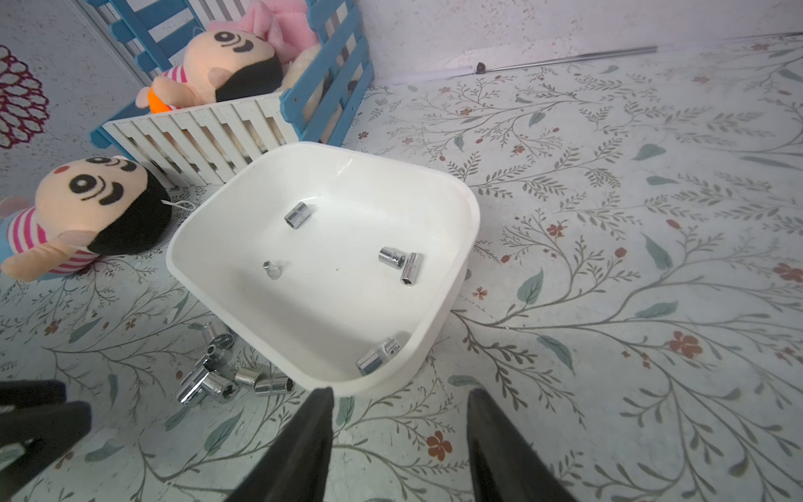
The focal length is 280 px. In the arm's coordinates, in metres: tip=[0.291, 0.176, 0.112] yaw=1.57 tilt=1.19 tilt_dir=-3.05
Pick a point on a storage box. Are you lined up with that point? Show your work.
Storage box: at (473, 218)
Going straight down, the gripper lands at: (436, 451)
Gap right in the picture: about 0.042 m
Gap up in the picture: about 0.110 m
Picture right, in the arm's axes = (cos(yaw), sin(yaw)) = (cos(1.57), sin(1.57)) = (0.001, 1.000)
Picture up, in the arm's axes = (-sin(yaw), cos(yaw)) = (-1.000, 0.001)
Move = gap right * picture right + gap up * picture up = 0.042 * (0.001, 1.000) + 0.110 * (-1.000, 0.001) = (-0.110, 0.042) m
Target = tip + move = (0.291, 0.176) + (-0.110, 0.042) = (0.181, 0.218) m
Length of the move = sqrt((-0.110)^2 + 0.042^2) = 0.118 m
Lined up (within 0.02 m)? 0.118 >= 0.02, so no
